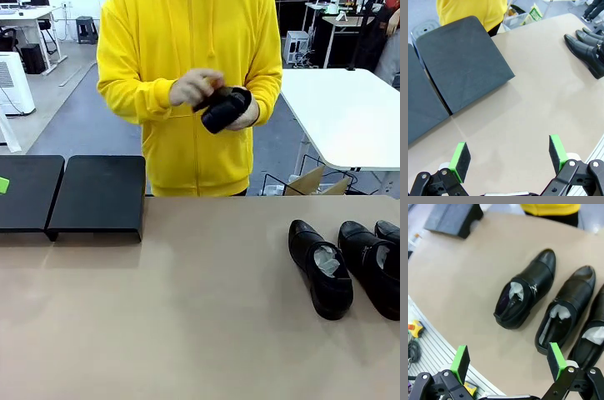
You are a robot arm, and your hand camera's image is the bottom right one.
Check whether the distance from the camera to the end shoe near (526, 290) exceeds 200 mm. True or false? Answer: true
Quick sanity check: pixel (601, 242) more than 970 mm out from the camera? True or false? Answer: false
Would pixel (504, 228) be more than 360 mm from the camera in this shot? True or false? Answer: true
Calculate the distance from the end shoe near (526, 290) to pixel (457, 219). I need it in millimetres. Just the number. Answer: 514
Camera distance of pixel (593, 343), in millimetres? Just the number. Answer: 308
